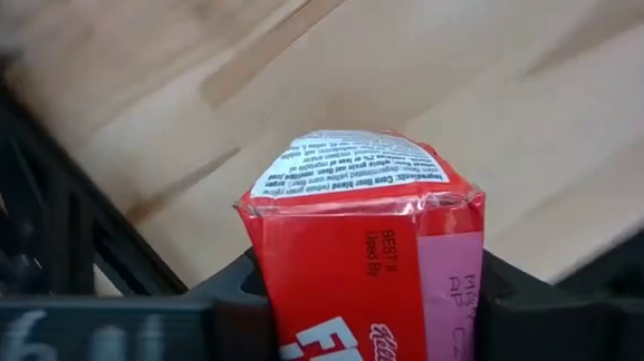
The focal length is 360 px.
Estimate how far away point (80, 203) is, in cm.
18.9
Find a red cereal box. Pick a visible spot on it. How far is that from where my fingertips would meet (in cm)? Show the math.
Where the fingertips would meet: pixel (361, 226), depth ≈ 11.0 cm
Red cereal box: pixel (362, 212), depth ≈ 5.9 cm
Forward = object depth − fingertip depth = 5.9 − 11.0 = -5.1 cm
Right of the fingertips ≈ -0.5 cm
Down from the fingertips ≈ -1.1 cm
Distance = √(forward² + right² + down²) = √((-5.1)² + (-0.5)² + (-1.1)²) = 5.2 cm
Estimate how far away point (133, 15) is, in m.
0.19
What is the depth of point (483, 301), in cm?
6.1
